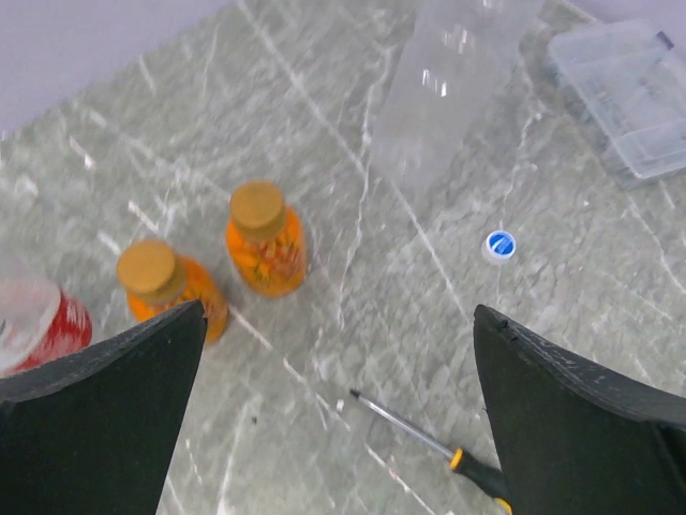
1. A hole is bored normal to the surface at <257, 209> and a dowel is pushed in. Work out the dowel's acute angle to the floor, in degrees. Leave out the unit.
87
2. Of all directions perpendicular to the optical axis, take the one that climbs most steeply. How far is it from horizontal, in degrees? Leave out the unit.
25
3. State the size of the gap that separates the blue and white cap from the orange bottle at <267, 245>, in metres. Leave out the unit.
0.175
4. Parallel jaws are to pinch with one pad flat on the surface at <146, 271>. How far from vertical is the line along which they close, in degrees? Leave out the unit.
2
